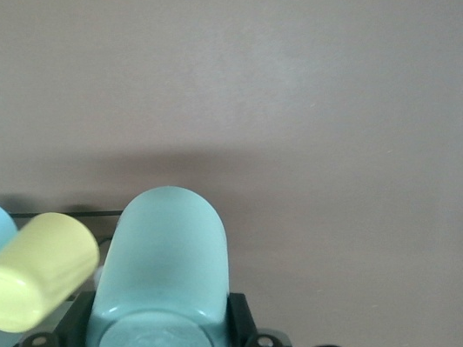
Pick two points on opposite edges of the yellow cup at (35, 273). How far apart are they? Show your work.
Real span ≈ 6.1 cm
Opposite edges: (7, 244), (62, 301)
Apparent span = sqrt((62 - 7)^2 + (301 - 244)^2) = 79 px
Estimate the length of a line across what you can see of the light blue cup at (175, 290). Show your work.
Real span ≈ 5.5 cm
Opposite edges: (97, 290), (228, 290)
Apparent span = 228 - 97 = 131 px
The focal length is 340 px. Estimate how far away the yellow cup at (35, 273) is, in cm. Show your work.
Depth = focal length * real span / apparent span = 340 * 6.1 / 79 = 26.3 cm
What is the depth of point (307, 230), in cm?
38.3
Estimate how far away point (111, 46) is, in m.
0.352
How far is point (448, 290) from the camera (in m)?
0.388
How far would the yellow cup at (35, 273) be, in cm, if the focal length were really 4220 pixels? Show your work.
Depth = focal length * real span / apparent span = 4220 * 6.1 / 79 = 325.8 cm
